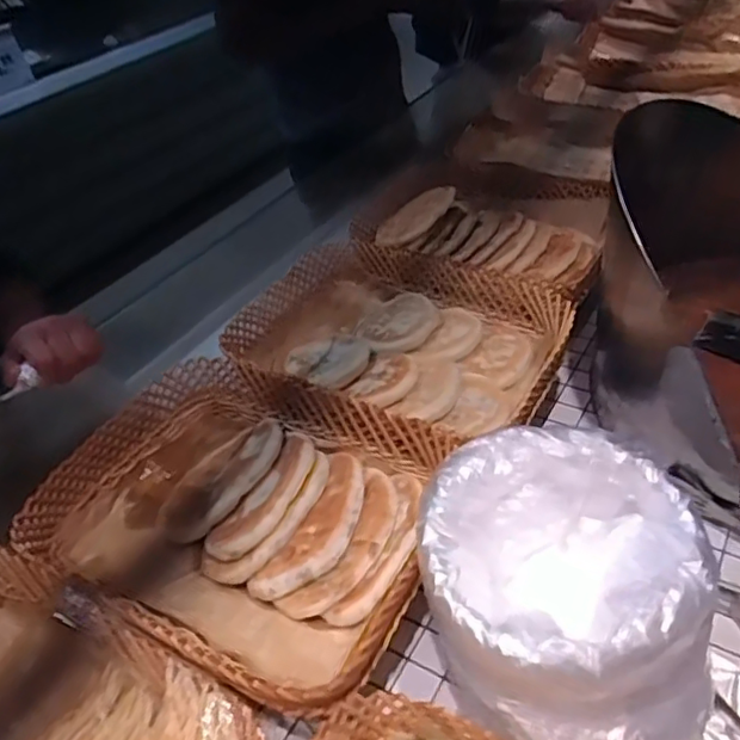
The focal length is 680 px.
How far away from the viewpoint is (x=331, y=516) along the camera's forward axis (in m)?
0.699

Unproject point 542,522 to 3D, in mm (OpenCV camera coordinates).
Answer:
(156, 137, 612)

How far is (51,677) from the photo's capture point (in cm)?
64.3

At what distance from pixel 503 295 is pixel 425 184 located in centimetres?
34.8

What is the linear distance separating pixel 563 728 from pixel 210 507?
40.7 centimetres

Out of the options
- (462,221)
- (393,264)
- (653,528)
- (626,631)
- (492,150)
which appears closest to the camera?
(626,631)

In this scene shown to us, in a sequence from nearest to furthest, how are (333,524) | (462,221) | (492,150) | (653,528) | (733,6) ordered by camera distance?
(653,528) < (333,524) < (462,221) < (492,150) < (733,6)

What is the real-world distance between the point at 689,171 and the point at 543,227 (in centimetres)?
23.1

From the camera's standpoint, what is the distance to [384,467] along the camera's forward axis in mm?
754

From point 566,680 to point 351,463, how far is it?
33.6cm

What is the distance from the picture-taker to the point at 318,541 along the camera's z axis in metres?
0.677

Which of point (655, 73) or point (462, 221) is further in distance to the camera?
point (655, 73)

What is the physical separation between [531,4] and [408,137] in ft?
1.937

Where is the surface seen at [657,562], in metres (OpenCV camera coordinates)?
(0.230, 0.154, 0.542)

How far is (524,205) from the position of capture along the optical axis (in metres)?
1.147

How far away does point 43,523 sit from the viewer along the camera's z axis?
2.368ft

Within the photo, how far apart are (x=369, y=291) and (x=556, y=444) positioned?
0.516 meters

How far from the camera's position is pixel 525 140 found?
4.612 feet

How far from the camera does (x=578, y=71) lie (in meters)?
1.617

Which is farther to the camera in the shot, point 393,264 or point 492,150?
point 492,150

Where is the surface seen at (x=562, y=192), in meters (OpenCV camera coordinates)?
(0.325, -0.298, 1.127)

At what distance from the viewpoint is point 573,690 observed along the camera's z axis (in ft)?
1.577

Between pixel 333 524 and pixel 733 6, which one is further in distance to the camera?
pixel 733 6
